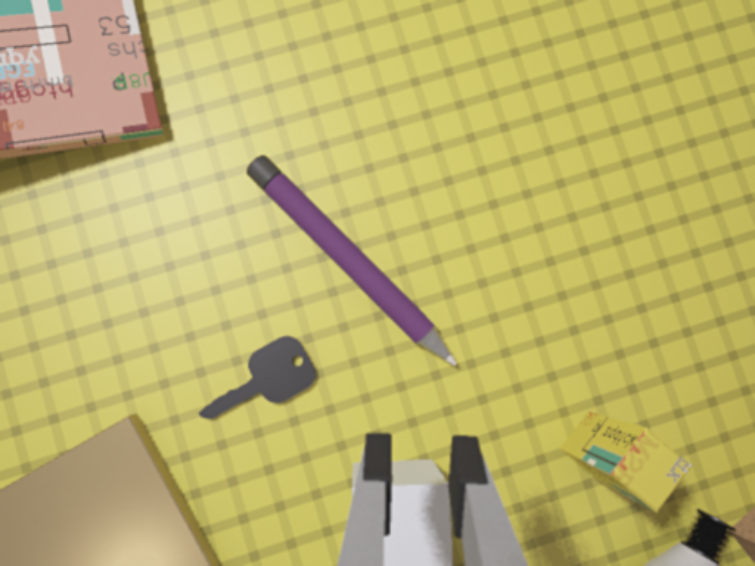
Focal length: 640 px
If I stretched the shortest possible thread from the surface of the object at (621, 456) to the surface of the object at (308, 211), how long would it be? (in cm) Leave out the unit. 5.1
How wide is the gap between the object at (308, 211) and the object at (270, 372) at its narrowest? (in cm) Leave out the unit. 3.0
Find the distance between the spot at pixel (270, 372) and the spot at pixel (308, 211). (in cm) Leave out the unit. 6.1
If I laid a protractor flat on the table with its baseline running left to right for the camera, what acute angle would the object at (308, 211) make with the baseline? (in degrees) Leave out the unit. 45
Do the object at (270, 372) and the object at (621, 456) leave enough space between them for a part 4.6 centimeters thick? yes
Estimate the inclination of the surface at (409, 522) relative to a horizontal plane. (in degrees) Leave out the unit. 0
